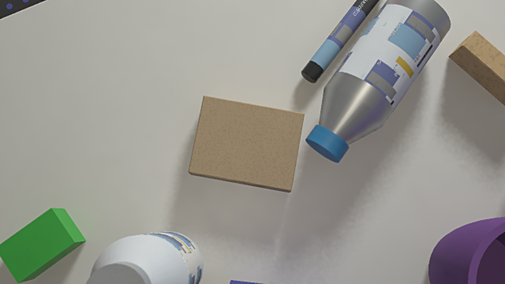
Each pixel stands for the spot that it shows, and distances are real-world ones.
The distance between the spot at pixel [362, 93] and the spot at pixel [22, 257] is 268 mm.
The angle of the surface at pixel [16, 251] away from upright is 90 degrees.
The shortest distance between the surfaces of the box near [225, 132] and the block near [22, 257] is 94 mm.
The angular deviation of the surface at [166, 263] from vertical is 23 degrees.
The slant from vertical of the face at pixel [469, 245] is 1 degree.
